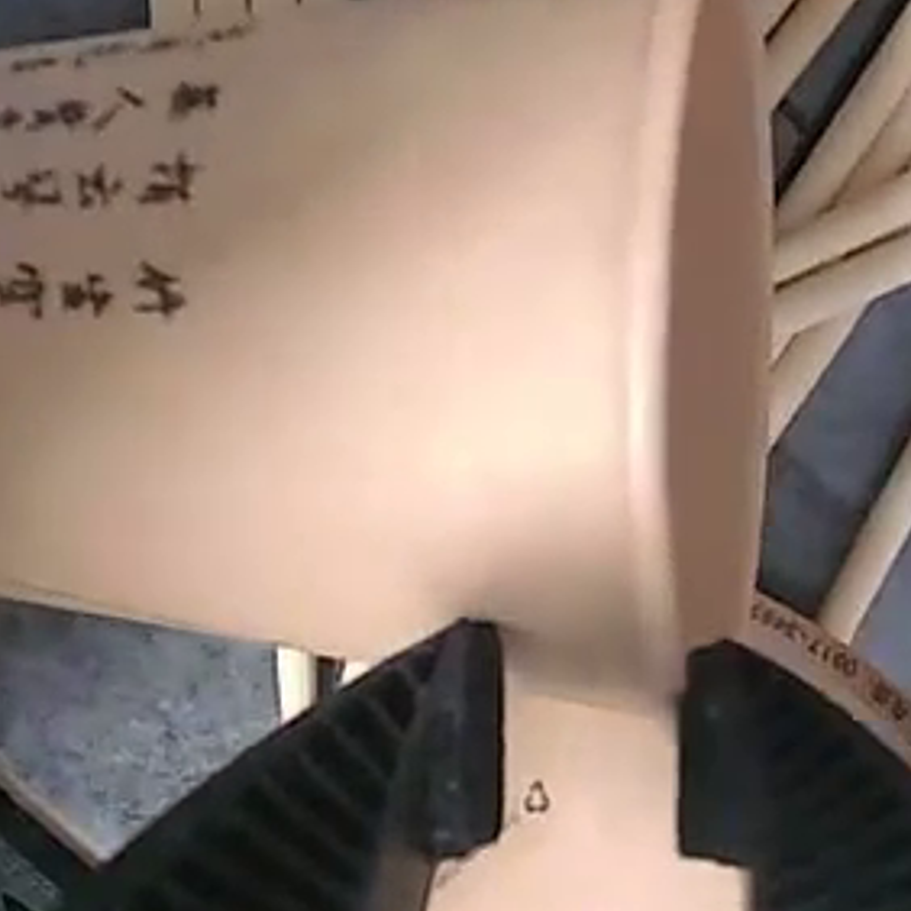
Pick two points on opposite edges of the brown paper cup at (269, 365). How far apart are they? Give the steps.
Real size ≈ 5.9 cm
Opposite edges: (261, 639), (281, 22)
Apparent size = √((281 - 261)² + (639 - 22)²) = 617 px
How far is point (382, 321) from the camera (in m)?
0.118
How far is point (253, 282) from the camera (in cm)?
12.3
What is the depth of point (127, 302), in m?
0.128
